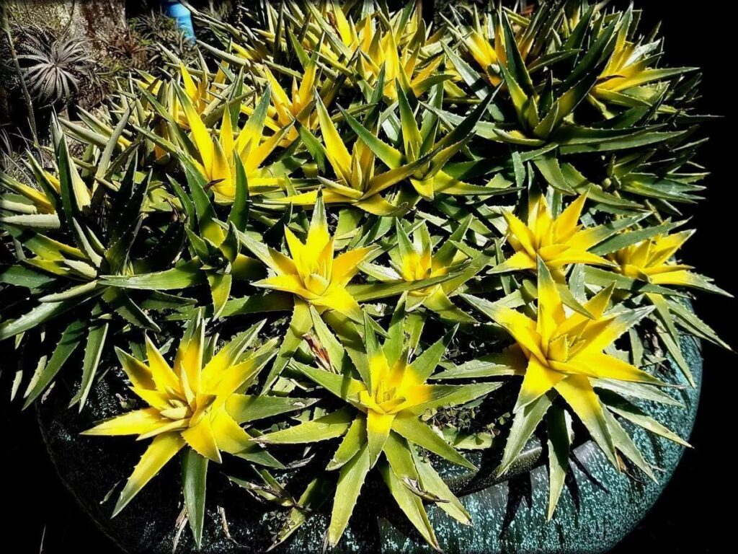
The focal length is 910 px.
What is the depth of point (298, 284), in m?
1.017
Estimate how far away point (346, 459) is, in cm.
96.6
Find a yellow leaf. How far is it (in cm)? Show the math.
Pixel: (149, 467)
Endpoints: (113, 516), (176, 434)
Apparent span = sqrt((176 - 113)^2 + (516 - 434)^2) = 103 px
Actual span: about 11.0 cm
Depth = focal length * actual span / apparent span = 910 * 11.0 / 103 = 97.2 cm
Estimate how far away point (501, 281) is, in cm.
111.5
